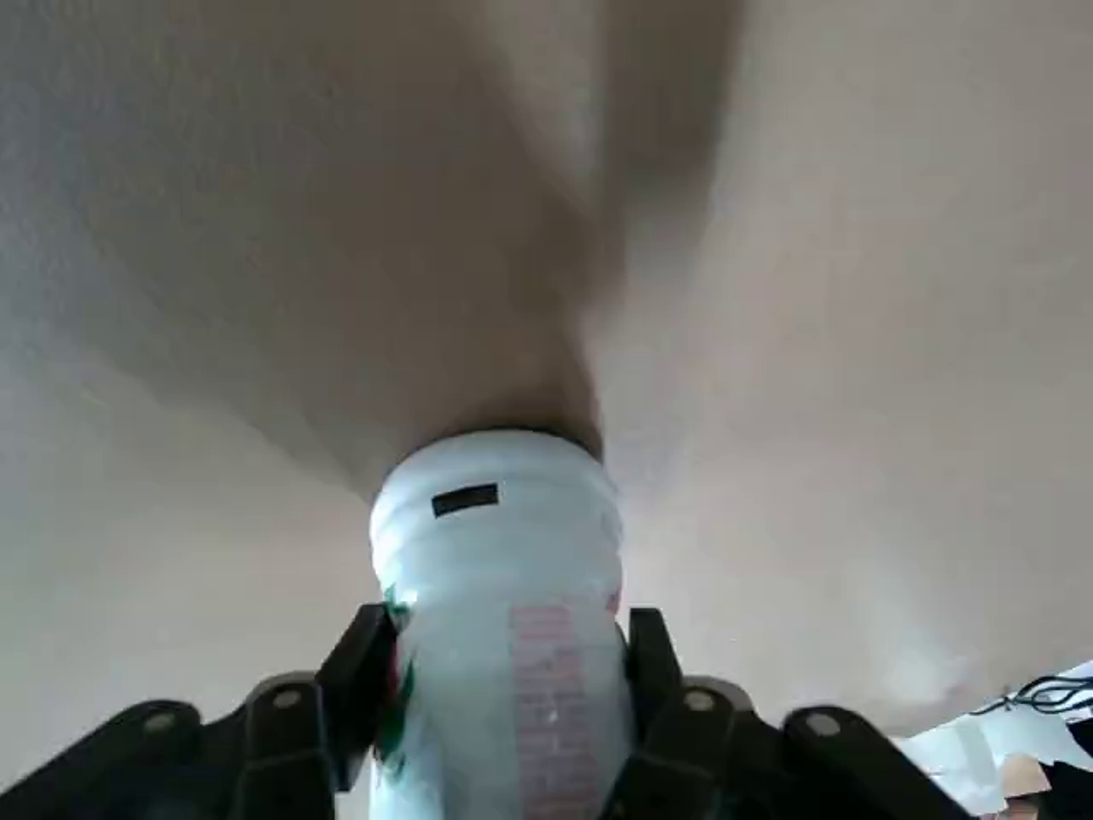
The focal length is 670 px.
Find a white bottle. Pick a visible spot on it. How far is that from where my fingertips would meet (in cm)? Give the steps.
Where the fingertips would meet: pixel (514, 634), depth ≈ 15.6 cm
White bottle: pixel (496, 525), depth ≈ 13.9 cm
Ahead = object depth - fingertip depth = 13.9 - 15.6 = -1.7 cm
Right of the fingertips ≈ -0.3 cm
Down from the fingertips ≈ -2.8 cm
Straight-line distance = √(ahead² + right² + down²) = √((-1.7)² + (-0.3)² + (-2.8)²) = 3.3 cm
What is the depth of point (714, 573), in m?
0.248
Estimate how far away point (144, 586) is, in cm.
19.1
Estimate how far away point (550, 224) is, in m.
0.107
